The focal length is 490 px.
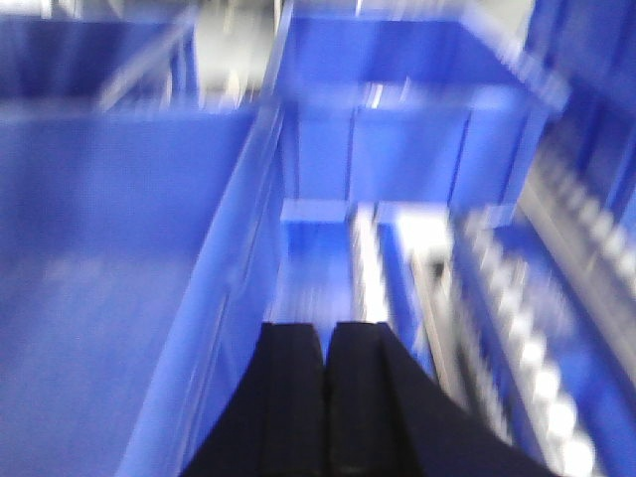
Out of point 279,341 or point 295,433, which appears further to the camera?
point 279,341

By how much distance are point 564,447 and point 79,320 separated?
0.43 m

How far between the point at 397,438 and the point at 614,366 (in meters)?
0.48

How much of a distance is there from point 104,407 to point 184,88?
1.872 ft

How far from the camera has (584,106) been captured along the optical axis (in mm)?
698

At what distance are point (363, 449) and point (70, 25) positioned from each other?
0.89 m

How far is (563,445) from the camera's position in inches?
15.31

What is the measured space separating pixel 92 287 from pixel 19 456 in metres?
0.17

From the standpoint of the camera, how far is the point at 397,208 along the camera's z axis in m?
0.65

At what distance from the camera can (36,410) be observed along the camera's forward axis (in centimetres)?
38.0

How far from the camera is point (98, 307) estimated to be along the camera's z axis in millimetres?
470

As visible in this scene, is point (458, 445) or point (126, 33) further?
point (126, 33)

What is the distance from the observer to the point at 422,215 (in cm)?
65.8

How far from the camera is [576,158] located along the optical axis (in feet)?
2.36

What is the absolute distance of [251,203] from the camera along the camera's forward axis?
33.8 centimetres

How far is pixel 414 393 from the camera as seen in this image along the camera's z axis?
0.292 ft

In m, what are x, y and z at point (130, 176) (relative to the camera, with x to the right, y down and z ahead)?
(-0.176, -0.046, 0.476)

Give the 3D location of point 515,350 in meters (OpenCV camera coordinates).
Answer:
(0.202, 0.127, 0.495)

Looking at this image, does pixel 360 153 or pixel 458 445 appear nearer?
pixel 458 445

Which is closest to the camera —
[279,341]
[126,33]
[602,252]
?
[279,341]

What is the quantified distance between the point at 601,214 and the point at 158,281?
1.821ft

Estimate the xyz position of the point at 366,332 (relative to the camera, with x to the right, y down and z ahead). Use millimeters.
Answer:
(12, 25, 112)

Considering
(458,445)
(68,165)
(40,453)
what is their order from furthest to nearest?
(68,165)
(40,453)
(458,445)
